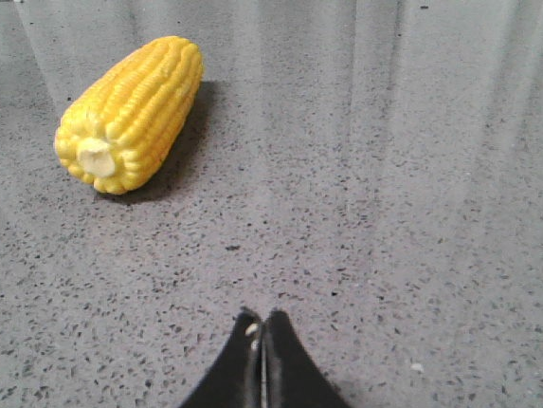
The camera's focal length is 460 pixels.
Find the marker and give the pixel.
Marker not found
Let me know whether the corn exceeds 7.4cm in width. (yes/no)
No
